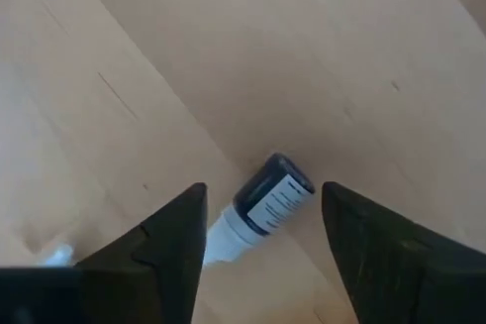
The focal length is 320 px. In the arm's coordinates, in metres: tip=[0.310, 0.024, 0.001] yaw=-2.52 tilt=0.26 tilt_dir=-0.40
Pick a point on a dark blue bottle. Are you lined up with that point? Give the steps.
Dark blue bottle: pixel (273, 197)
Where the gripper would land: (262, 199)
Gap right in the picture ≈ 0.003 m
Gap up in the picture ≈ 0.003 m
Picture right, in the arm's axes = (cos(yaw), sin(yaw)) = (cos(-2.52), sin(-2.52)) = (-0.813, -0.582)
Picture up, in the arm's axes = (-sin(yaw), cos(yaw)) = (0.582, -0.813)
Move = gap right × picture right + gap up × picture up = 0.003 × (-0.813, -0.582) + 0.003 × (0.582, -0.813) = (-0.001, -0.004) m
Goal = tip + move = (0.310, 0.024) + (-0.001, -0.004) = (0.309, 0.020) m
Length of the move = √((-0.001)² + (-0.004)²) = 0.004 m
Lined up (within 0.02 m)? 0.004 < 0.02, so yes
